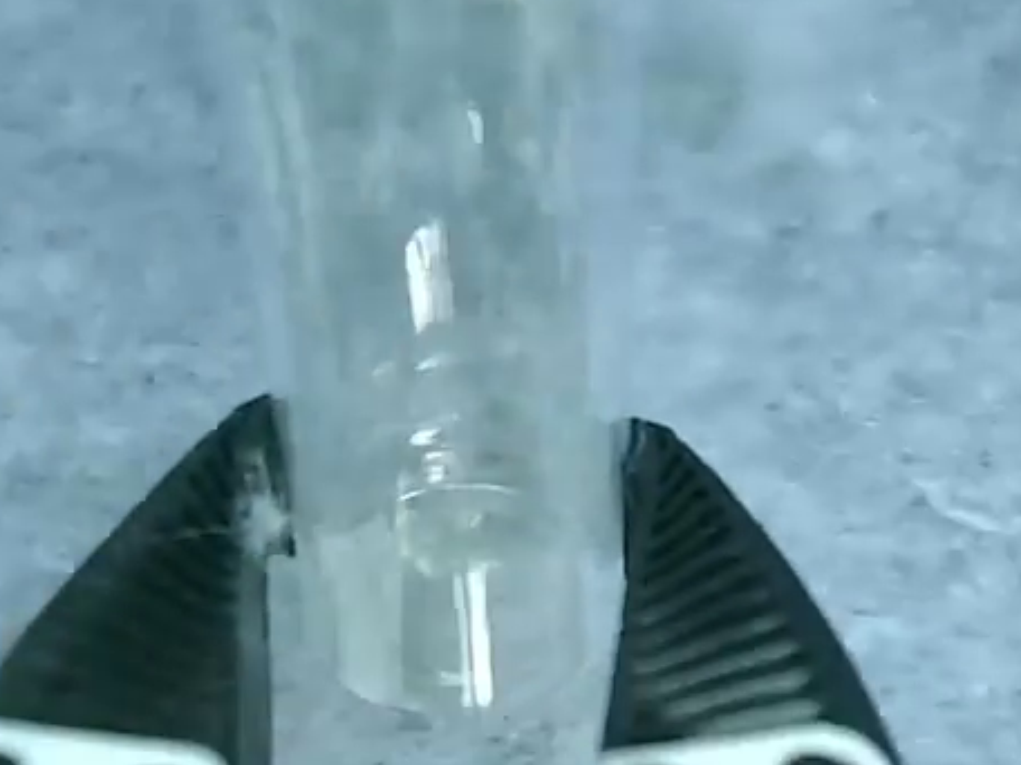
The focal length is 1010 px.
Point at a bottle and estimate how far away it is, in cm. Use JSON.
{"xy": [410, 36], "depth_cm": 11.1}
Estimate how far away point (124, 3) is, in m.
0.119
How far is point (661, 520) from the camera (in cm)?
10.4
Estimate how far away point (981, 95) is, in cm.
12.0
